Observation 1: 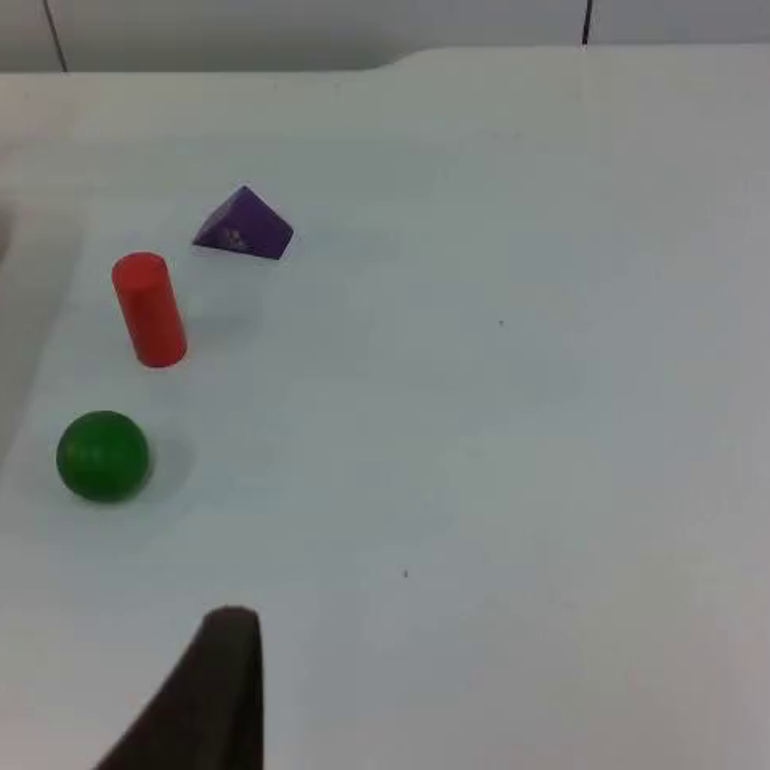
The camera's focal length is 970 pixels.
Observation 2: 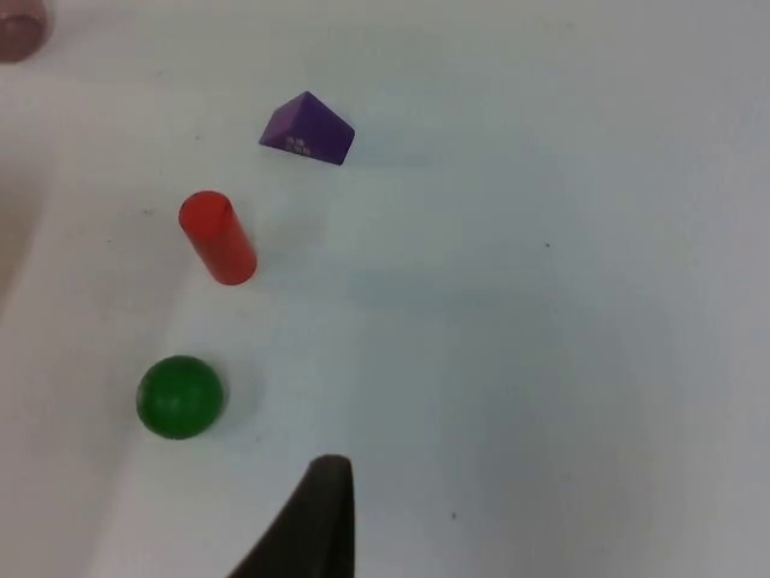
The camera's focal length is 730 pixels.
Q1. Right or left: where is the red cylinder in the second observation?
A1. left

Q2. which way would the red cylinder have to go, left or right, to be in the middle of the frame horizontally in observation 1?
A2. right

